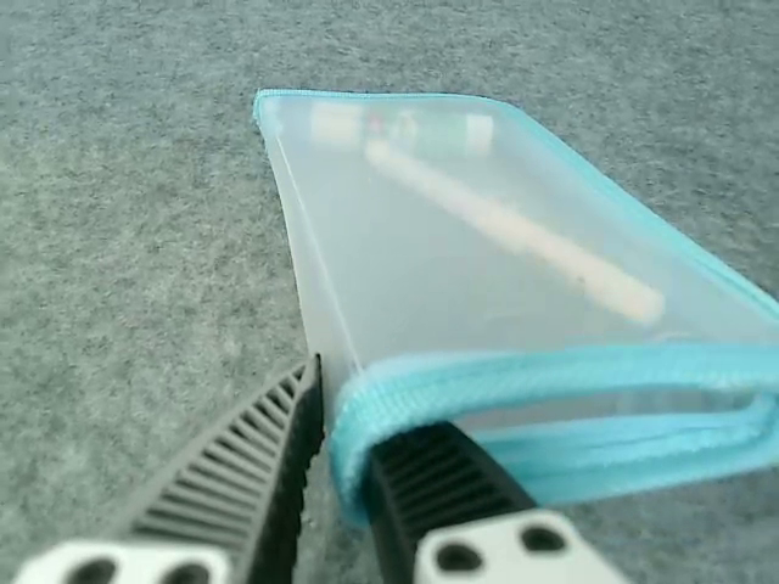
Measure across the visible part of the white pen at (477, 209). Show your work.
True span ~ 13.9 cm
Endpoints: (367, 145), (661, 316)
Span in pixels = sqrt((661 - 367)**2 + (316 - 145)**2) = 340 px
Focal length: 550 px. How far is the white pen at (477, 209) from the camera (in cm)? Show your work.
Distance = focal length * true span / span in pixels = 550 * 13.9 / 340 = 22.5 cm
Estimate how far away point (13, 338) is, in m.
0.198
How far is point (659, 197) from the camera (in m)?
0.239
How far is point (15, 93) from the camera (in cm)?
26.6
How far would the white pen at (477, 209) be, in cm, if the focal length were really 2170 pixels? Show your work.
Distance = focal length * true span / span in pixels = 2170 * 13.9 / 340 = 88.7 cm
